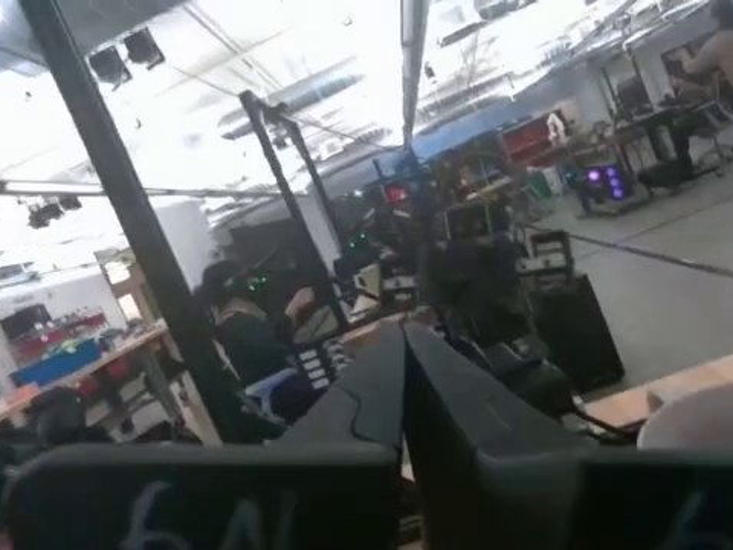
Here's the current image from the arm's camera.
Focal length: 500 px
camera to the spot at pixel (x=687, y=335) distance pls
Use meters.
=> 2.415m.
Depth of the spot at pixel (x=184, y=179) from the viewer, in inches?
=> 145.4in.
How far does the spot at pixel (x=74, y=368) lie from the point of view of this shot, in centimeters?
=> 379.6cm.
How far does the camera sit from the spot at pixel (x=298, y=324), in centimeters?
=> 216.0cm.
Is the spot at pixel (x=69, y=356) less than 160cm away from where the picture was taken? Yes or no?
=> No.
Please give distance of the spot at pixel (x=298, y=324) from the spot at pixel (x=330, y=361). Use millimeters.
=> 264mm.
